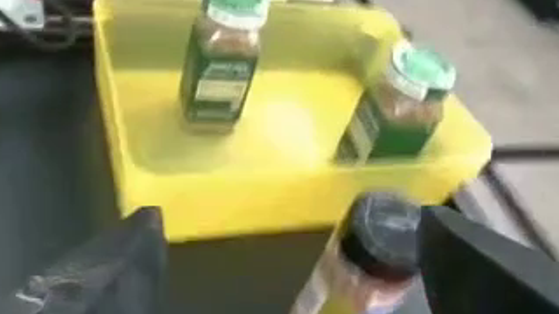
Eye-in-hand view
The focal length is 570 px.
(1) State the lateral offset of the cap at (379,248) with respect to the gripper tips. Give it in cm. Number only. Count right as positive.
Solution: +4.7
(2) Give the vertical distance between the gripper's pointing direction and the cap at (379,248) in the hand-mounted camera view. Give it in cm. Number only. Count up as positive.
Solution: -7.9
(3) Robot self-check: advance 10 centimetres in gripper direction; still short of the green-capped jar at (224,46)? Answer yes or no.
Solution: Yes.
(4) By how much, and which way, is the green-capped jar at (224,46) off to the side of the gripper? Give it in cm. Number only. Positive means right.
Solution: -2.8
